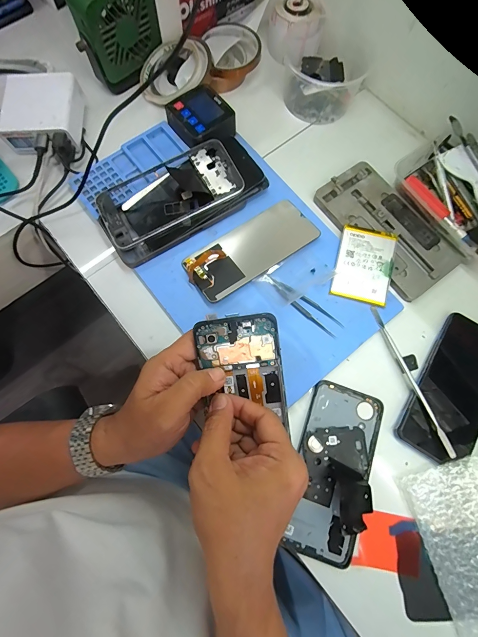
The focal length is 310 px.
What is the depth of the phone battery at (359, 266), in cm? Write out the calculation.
Edge pixels: (372, 230), (357, 300)
True size ≈ 8.5 cm
Size in the image = √((372 - 357)² + (300 - 230)²) = 72 px
Depth = focal length × true size / size in the image = 310 × 8.5 / 72 = 36.6 cm
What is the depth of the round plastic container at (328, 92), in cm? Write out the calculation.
Edge pixels: (285, 76), (366, 76)
True size ≈ 11.3 cm
Size in the image = 366 - 285 = 81 px
Depth = focal length × true size / size in the image = 310 × 11.3 / 81 = 43.2 cm
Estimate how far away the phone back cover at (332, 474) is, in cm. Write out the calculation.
Edge pixels: (350, 388), (323, 563)
True size ≈ 17.8 cm
Size in the image = √((350 - 323)² + (563 - 388)²) = 177 px
Depth = focal length × true size / size in the image = 310 × 17.8 / 177 = 31.2 cm
